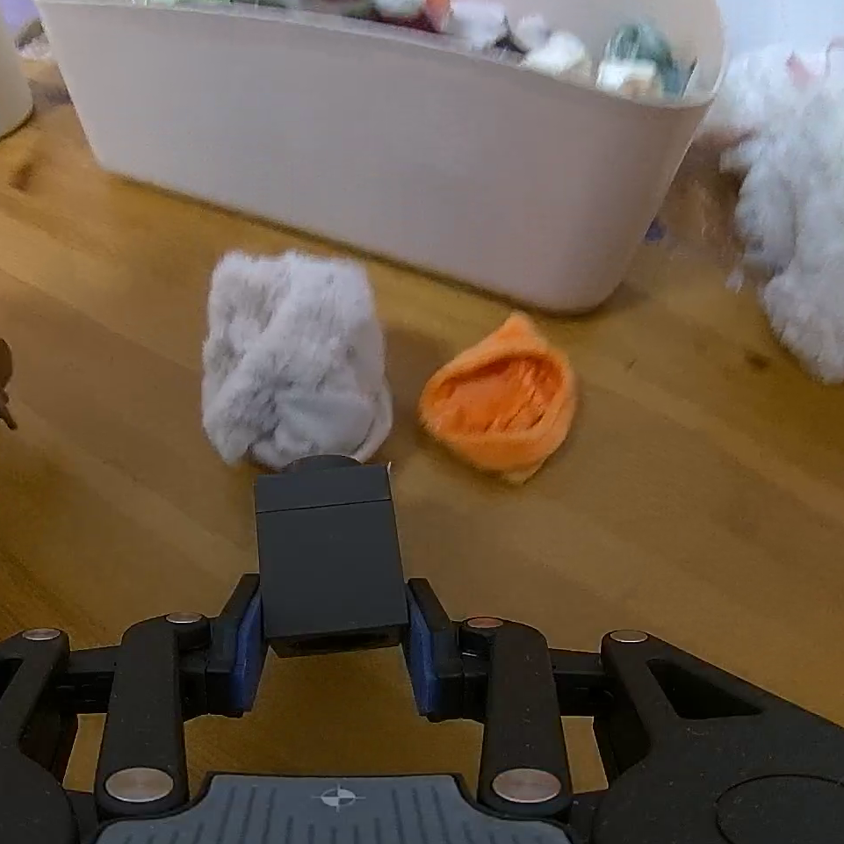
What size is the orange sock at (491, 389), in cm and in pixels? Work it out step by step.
Actual size ~ 4.6 cm
Edge pixels: (456, 355), (554, 452)
Size in pixels = sqrt((554 - 456)**2 + (452 - 355)**2) = 138 px
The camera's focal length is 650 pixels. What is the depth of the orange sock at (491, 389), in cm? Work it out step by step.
Distance from the camera = focal length * actual size / size in pixels = 650 * 4.6 / 138 = 21.7 cm
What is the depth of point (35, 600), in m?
0.190
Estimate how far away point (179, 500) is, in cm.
20.6
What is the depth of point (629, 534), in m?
0.192
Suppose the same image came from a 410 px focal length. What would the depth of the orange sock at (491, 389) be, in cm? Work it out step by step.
Distance from the camera = focal length * actual size / size in pixels = 410 * 4.6 / 138 = 13.7 cm
